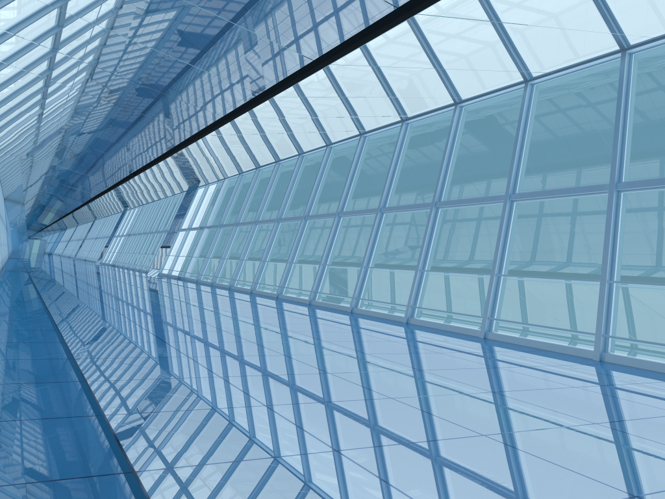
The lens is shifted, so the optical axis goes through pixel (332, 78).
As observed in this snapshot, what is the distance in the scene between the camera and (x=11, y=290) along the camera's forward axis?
11.9 meters

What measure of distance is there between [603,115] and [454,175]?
20087mm

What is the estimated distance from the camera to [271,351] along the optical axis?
587cm

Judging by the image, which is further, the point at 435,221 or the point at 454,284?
the point at 454,284

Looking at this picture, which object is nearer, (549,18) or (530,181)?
(549,18)

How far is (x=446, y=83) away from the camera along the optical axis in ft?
32.2

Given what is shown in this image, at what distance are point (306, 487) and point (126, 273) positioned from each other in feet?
87.3

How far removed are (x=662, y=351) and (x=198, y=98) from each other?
58584 mm

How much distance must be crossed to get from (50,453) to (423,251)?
29.1ft

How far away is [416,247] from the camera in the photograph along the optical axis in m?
43.5

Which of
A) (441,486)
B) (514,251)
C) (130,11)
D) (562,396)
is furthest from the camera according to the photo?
(514,251)

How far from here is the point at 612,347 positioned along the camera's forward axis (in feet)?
166

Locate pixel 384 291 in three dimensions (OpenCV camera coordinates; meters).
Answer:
(3.74, 15.45, 39.85)

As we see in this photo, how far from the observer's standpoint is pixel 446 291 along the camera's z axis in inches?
1745

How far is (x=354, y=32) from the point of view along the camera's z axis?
6.58 metres

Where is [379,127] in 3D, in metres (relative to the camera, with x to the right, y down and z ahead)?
(1.23, 1.28, 14.40)

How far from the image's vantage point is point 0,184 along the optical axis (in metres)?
21.7

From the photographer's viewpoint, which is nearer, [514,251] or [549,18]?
[549,18]

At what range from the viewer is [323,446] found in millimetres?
2887

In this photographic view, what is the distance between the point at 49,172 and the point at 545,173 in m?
45.1

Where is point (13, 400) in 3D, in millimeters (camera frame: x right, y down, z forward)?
(-1959, 1978, 3375)

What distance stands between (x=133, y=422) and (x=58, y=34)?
7194 mm

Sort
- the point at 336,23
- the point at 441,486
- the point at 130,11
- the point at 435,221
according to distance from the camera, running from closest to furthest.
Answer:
the point at 441,486
the point at 336,23
the point at 130,11
the point at 435,221
